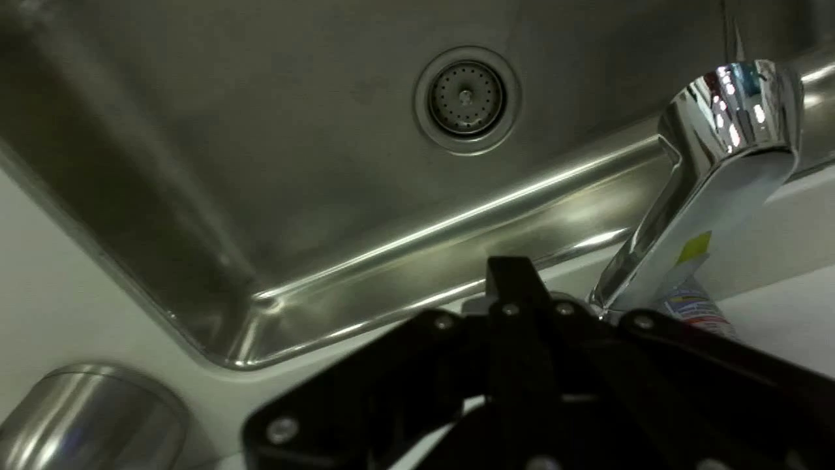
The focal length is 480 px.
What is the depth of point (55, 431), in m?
0.444
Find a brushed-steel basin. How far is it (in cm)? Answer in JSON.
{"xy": [212, 131], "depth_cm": 52.6}
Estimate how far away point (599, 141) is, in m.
0.530
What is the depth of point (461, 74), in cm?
49.8
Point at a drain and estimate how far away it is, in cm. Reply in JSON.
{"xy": [468, 95], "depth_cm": 50.9}
